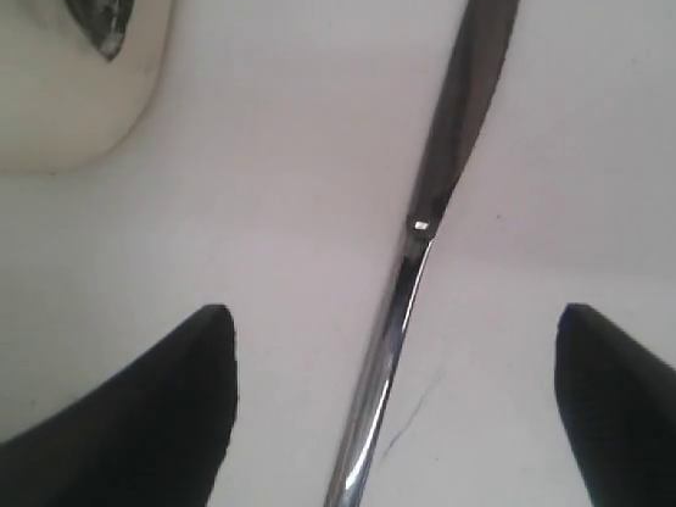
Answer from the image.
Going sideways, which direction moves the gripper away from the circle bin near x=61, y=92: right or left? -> Right.
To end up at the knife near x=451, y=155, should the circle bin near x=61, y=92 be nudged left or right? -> Right.
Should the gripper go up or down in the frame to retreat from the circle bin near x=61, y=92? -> Down.
